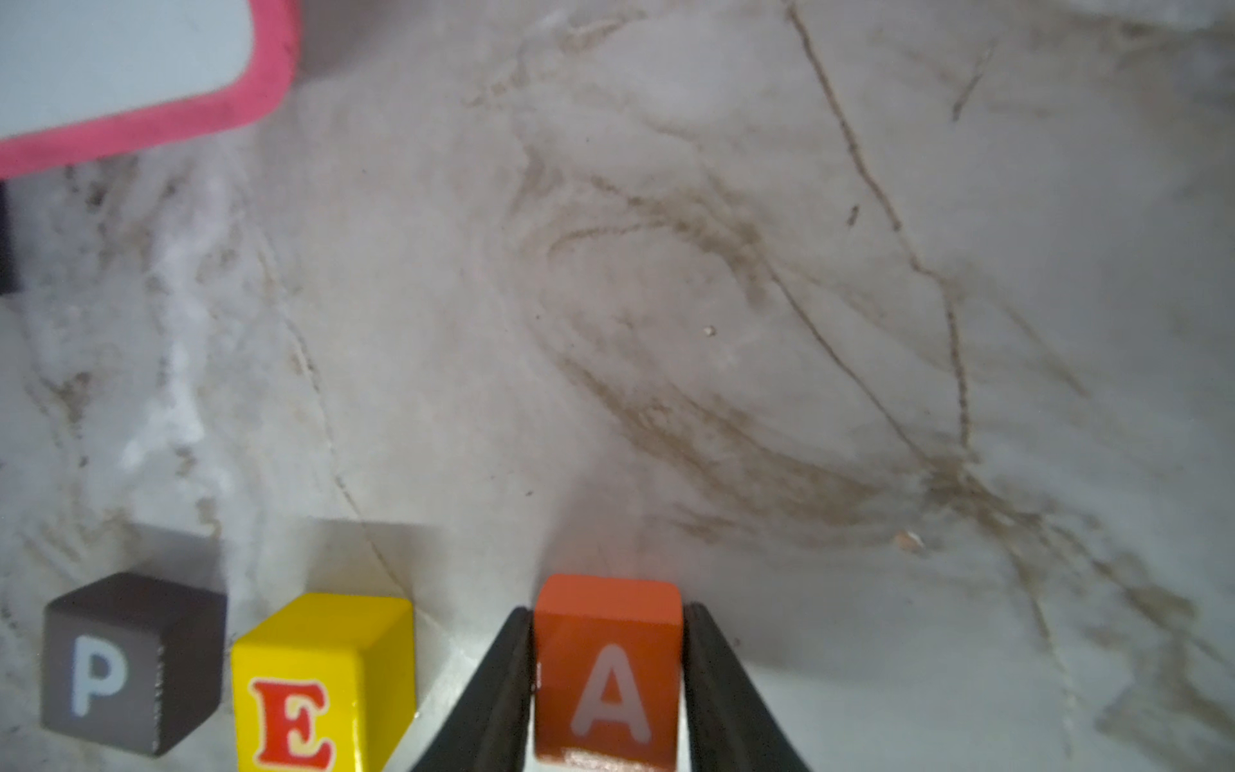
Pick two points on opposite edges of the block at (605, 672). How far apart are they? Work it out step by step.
Real size ≈ 2.8 cm
Endpoints: (536, 669), (680, 676)
Size in pixels = sqrt((680 - 536)^2 + (676 - 669)^2) = 144 px
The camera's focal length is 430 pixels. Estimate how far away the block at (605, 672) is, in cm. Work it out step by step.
Distance from the camera = focal length * real size / size in pixels = 430 * 2.8 / 144 = 8.4 cm
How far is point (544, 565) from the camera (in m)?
0.100
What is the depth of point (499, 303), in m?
0.097
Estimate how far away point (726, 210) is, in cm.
9.1
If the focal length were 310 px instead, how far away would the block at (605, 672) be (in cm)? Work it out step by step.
Distance from the camera = focal length * real size / size in pixels = 310 * 2.8 / 144 = 6.0 cm
